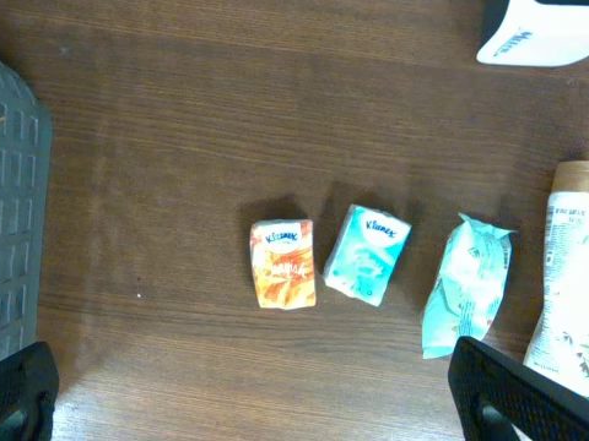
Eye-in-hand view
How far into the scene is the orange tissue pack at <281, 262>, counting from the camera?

The orange tissue pack at <281, 262> sits about 34.7 cm away.

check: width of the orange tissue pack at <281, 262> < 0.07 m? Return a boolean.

true

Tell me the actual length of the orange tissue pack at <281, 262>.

I make the orange tissue pack at <281, 262> about 7.9 cm.

